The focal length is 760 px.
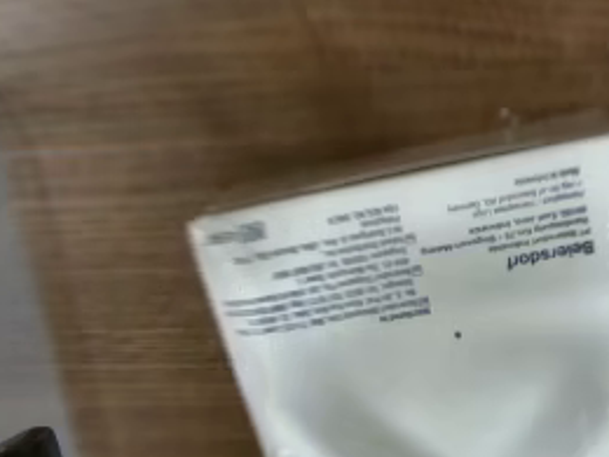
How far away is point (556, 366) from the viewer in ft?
0.408

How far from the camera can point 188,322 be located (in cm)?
17.9

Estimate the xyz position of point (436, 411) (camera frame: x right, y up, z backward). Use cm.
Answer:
(2.3, -3.1, -12.9)

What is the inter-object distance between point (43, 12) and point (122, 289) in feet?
0.201

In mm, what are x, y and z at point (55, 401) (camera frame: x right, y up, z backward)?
(-56, -40, -192)

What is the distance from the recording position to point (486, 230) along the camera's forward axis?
120mm

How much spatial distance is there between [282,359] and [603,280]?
0.180 feet

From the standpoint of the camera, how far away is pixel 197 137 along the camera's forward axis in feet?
0.551

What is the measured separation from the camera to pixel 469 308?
124mm

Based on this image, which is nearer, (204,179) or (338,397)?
(338,397)

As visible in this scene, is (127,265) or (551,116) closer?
(551,116)

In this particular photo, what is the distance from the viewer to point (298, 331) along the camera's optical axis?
0.129 metres

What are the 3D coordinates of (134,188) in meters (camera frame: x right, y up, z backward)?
(-0.036, 0.009, -0.174)

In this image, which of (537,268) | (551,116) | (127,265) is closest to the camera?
(537,268)

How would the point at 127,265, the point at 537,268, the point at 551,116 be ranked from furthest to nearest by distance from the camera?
the point at 127,265, the point at 551,116, the point at 537,268

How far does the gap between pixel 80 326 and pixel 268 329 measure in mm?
71

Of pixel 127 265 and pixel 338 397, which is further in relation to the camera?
pixel 127 265

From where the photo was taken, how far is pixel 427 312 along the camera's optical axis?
12.5 centimetres

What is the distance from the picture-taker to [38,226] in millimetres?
181

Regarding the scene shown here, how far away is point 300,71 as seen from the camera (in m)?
0.160

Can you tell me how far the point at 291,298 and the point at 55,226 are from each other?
0.244ft

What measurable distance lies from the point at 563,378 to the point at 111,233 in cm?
10.3
